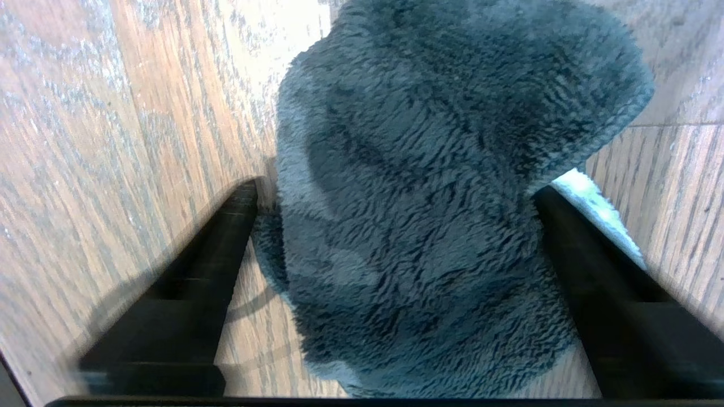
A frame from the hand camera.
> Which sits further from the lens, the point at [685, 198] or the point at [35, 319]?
The point at [35, 319].
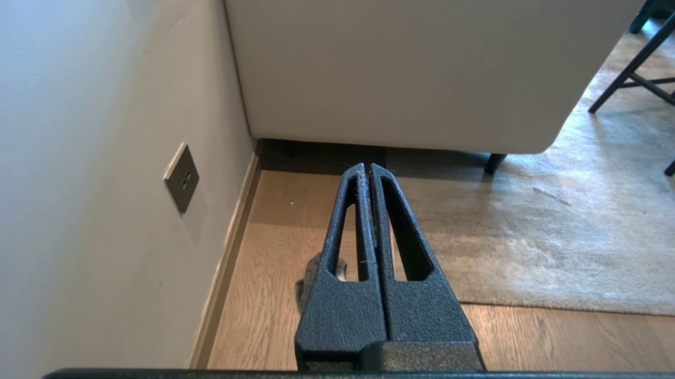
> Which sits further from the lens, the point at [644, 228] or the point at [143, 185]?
The point at [644, 228].
